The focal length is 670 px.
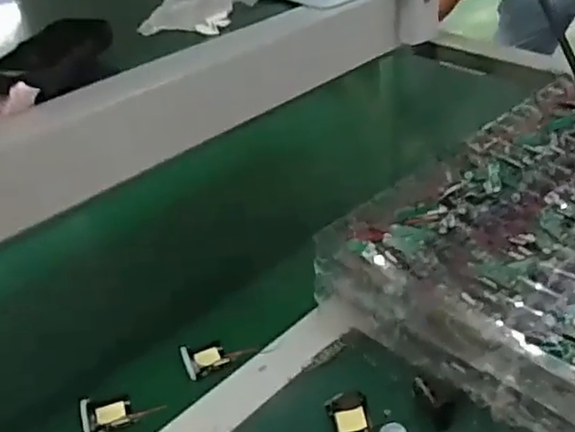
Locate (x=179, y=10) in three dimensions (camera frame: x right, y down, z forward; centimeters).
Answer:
(-9.1, -17.4, 57.9)

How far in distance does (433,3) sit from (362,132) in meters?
0.678

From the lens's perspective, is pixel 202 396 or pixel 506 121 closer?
pixel 202 396

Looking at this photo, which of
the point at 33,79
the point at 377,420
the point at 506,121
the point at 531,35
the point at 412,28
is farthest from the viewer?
the point at 531,35

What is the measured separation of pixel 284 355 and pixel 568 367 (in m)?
0.273

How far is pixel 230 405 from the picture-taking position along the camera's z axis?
613mm

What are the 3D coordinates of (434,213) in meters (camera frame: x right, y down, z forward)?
(0.148, -0.003, 0.666)

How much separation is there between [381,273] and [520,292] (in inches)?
4.90

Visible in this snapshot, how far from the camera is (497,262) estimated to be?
0.611 metres

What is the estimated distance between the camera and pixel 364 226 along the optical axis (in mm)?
646

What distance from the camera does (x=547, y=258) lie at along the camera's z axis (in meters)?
0.612

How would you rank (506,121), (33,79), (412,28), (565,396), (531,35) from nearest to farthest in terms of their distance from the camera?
(33,79), (565,396), (412,28), (506,121), (531,35)

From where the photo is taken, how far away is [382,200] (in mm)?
682

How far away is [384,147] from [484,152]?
1.794 feet

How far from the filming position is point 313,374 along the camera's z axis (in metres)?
0.637

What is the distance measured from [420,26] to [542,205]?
219 millimetres

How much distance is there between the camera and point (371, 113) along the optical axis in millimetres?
1351

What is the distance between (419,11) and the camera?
64.8cm

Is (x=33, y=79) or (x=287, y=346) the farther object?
(x=287, y=346)

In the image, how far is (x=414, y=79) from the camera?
136.4cm

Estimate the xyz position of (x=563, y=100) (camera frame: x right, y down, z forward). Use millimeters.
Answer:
(358, -149, 852)

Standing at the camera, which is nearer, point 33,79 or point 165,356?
point 33,79

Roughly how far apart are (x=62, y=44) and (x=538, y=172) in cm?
48.9
